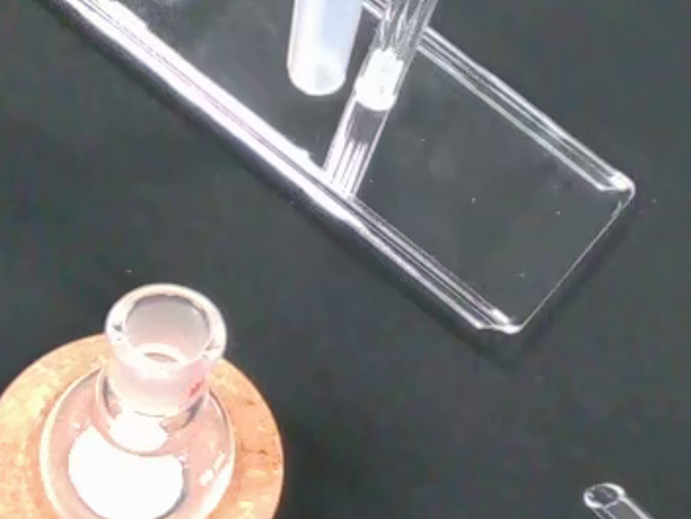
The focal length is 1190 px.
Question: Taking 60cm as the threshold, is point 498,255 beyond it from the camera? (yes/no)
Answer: No.

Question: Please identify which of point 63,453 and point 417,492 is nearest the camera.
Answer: point 63,453

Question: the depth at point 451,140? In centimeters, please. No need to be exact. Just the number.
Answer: 46

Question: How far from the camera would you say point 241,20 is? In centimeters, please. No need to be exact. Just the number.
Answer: 46

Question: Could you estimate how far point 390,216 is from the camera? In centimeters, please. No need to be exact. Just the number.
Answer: 43

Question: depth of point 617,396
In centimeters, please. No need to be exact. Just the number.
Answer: 41

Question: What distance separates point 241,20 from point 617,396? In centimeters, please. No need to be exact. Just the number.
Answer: 20

